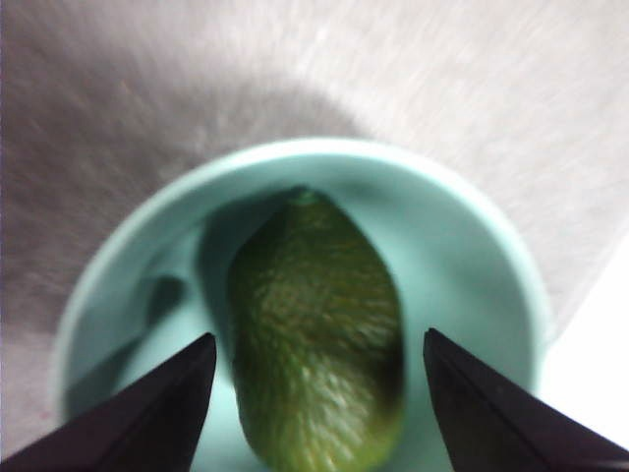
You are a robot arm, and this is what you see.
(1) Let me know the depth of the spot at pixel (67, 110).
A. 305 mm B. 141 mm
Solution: B.
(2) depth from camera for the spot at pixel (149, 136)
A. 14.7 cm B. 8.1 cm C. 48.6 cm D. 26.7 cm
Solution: A.
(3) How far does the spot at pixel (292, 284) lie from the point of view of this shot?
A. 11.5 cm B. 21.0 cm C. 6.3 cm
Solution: A.
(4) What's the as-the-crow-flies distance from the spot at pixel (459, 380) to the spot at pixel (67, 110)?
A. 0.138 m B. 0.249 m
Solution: A.
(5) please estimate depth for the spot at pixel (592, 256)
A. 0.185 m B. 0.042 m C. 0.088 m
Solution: A.
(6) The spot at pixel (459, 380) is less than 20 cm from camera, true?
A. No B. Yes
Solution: B.
